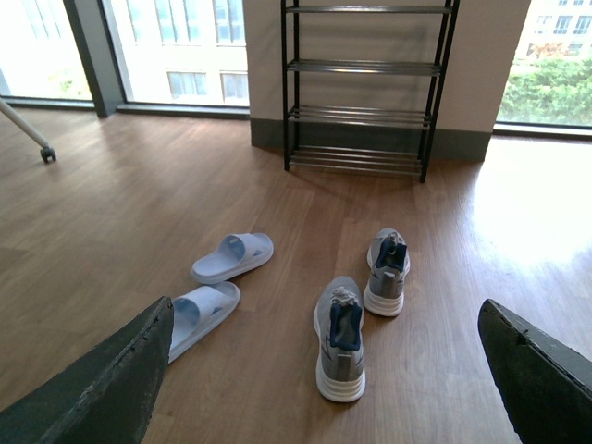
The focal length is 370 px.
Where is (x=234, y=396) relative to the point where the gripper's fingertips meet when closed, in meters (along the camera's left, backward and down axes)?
(0.112, -0.520, 0.265)

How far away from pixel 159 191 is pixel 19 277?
0.48 m

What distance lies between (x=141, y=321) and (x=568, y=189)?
1.53 metres

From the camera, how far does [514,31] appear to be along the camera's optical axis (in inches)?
46.32

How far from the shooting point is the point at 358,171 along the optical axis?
1.35 metres

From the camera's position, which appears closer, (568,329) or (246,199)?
(568,329)

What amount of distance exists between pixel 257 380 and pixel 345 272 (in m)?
0.33

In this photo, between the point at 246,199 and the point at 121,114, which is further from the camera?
the point at 121,114

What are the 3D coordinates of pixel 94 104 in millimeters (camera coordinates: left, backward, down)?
(1077, -1955, -655)

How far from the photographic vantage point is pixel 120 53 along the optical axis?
77.83 inches

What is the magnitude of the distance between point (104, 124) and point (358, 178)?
4.422 ft

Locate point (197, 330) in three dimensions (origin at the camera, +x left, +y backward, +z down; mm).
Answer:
(188, -700, 199)

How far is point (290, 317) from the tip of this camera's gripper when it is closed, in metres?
0.68

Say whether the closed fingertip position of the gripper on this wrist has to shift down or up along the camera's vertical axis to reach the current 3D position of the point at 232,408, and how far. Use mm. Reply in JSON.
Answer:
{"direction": "down", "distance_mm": 277}

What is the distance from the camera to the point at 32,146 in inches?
62.45

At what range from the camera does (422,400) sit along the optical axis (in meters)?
0.61

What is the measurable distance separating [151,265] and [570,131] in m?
1.84

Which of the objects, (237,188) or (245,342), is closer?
(245,342)

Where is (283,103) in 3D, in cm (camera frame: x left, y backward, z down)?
(4.6, -134.7, -45.1)

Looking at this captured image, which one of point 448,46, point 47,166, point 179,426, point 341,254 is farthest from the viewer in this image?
point 47,166

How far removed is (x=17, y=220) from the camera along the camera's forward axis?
108.5cm

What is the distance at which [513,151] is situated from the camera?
152.3 cm

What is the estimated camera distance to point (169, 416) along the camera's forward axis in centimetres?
59.0

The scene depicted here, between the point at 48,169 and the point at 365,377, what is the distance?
1.39m

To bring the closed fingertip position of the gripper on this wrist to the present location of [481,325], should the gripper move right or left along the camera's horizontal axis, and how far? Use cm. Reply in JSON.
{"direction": "right", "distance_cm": 4.2}

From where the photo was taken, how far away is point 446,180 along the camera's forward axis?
1288 millimetres

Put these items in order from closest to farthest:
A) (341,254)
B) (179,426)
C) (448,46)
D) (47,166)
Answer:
(179,426), (341,254), (448,46), (47,166)
